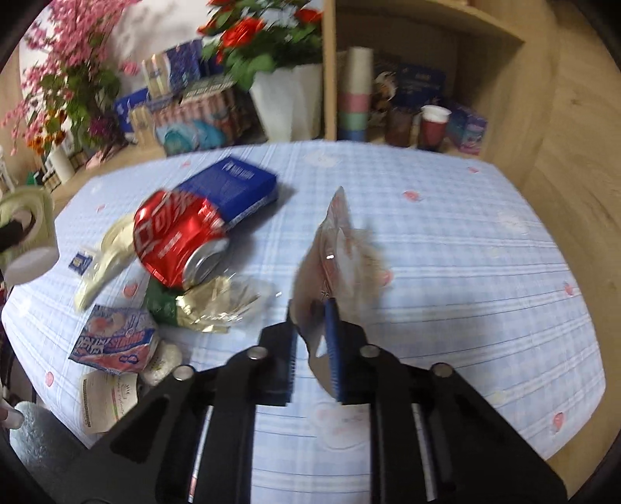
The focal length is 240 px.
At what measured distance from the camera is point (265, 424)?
147mm

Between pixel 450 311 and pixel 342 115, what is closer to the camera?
pixel 450 311

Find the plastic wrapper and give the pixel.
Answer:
(338, 247)

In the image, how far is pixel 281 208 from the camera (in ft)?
1.045

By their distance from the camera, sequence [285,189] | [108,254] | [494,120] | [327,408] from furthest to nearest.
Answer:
[494,120], [285,189], [108,254], [327,408]

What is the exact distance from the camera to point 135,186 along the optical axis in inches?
16.18

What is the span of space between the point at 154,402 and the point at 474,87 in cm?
81.4

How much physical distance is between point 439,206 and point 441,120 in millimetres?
263

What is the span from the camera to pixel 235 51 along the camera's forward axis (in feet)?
1.060

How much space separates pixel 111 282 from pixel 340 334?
32.3cm

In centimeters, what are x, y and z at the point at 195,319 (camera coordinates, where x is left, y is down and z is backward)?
(10.8, 6.7, -19.9)

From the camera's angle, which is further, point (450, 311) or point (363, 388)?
point (450, 311)

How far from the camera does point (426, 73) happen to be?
1.681 feet

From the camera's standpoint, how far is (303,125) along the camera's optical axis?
0.478m

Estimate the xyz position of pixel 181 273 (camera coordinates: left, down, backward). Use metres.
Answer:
(0.122, 0.023, -0.200)

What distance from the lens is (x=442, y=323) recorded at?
19.8cm

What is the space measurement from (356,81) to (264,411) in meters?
0.538

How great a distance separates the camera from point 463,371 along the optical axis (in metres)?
0.162
